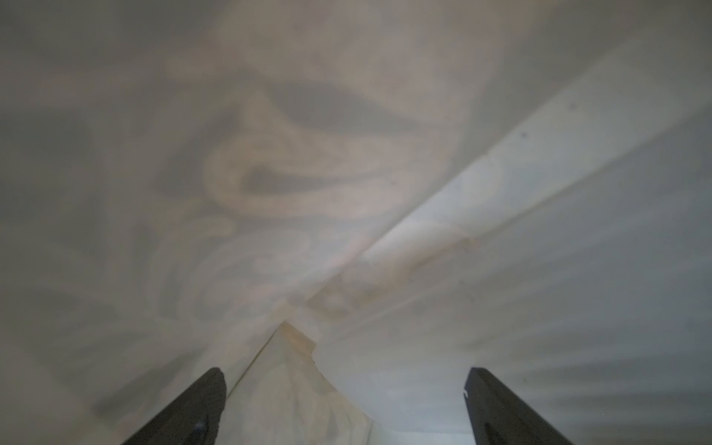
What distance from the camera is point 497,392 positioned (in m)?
0.077

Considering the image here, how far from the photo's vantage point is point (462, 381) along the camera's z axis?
0.452 feet

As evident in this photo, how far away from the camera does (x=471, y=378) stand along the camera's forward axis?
0.091 meters

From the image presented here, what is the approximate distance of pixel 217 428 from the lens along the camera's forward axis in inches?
3.40

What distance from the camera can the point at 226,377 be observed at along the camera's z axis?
13.7cm
